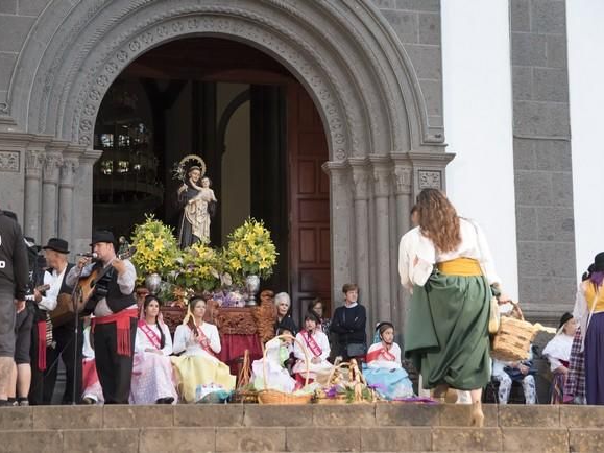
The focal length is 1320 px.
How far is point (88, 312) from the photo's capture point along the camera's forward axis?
34.9ft

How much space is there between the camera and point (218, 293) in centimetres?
1408

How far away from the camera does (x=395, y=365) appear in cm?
1313

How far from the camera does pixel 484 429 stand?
8.64 metres

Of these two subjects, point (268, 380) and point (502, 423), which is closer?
point (502, 423)

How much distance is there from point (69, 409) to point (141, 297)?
16.5 ft

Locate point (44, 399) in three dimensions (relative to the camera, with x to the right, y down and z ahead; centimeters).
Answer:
(-222, 149, 1143)

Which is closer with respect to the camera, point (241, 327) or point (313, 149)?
point (241, 327)

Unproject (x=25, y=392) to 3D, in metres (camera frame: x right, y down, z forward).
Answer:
(-2.09, 1.26, 10.01)

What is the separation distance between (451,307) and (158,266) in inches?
222

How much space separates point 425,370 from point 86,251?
568 centimetres

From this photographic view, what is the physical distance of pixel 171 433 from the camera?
27.2 feet

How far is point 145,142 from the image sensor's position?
23.0 m

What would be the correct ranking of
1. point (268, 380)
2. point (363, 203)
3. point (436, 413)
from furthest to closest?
point (363, 203) → point (268, 380) → point (436, 413)

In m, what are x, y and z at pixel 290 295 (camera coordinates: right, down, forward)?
(-0.14, 0.85, 16.28)

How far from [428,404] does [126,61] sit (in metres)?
6.67

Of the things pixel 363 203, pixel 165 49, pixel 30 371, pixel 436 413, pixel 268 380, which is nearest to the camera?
pixel 436 413

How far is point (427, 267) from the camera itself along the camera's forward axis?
895 centimetres

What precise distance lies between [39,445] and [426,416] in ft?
8.26

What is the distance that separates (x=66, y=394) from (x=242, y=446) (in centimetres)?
384

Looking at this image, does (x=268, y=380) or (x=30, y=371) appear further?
(x=268, y=380)

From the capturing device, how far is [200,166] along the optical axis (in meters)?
15.2

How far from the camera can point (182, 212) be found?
50.3 feet
